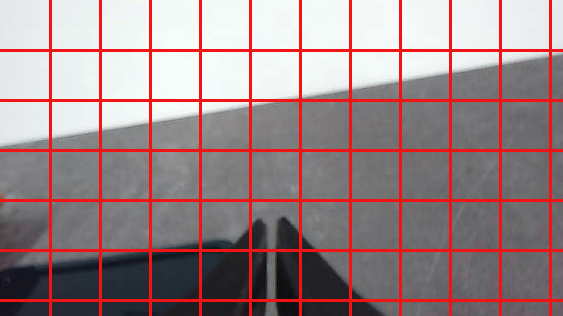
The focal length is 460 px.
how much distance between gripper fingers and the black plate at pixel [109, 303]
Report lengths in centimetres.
34.0
